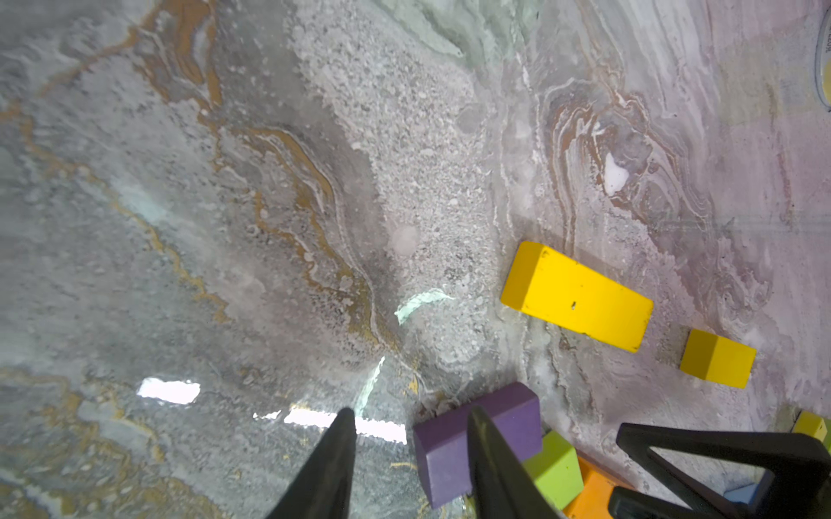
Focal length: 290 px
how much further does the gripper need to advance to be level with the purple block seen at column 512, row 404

2.9 centimeters

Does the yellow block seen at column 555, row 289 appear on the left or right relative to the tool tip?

Right

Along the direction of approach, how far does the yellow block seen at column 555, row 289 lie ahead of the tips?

4.9 centimeters

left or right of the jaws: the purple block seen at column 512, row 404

Right

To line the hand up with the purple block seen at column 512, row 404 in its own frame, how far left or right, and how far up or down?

4.6 centimeters to the right, then 3.0 centimeters down

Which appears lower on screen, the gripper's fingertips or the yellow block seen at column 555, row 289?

The gripper's fingertips

